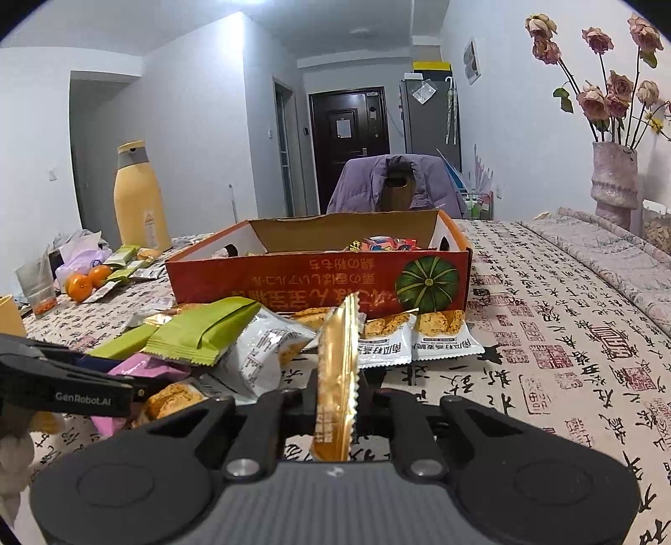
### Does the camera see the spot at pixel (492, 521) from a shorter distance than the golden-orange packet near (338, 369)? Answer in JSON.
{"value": true}

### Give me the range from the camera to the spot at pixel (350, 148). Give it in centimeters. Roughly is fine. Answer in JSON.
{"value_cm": 438}

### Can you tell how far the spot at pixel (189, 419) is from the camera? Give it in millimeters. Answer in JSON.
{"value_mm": 75}

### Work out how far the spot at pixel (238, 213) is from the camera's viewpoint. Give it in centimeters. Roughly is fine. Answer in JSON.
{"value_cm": 286}

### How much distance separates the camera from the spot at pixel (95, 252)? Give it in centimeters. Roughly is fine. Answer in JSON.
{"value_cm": 57}

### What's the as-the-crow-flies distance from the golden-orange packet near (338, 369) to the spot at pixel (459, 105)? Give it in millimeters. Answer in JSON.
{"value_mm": 3222}

